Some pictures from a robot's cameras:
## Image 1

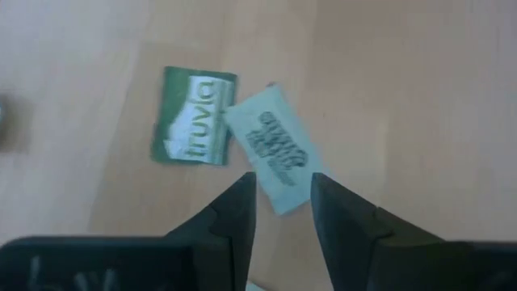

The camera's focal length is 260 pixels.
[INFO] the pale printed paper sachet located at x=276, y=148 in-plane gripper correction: left 0.0 cm, up 0.6 cm
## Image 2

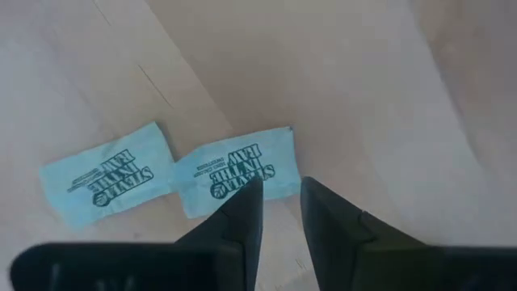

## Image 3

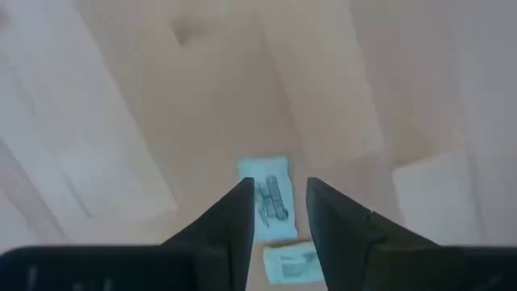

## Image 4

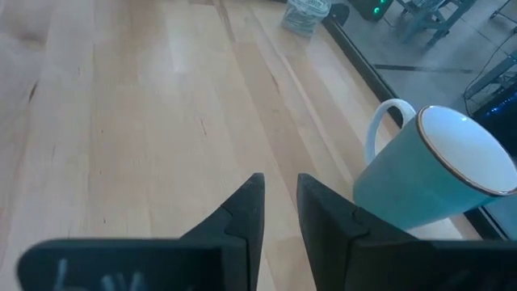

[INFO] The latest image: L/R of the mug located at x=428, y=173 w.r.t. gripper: right
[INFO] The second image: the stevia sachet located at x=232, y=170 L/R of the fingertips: left
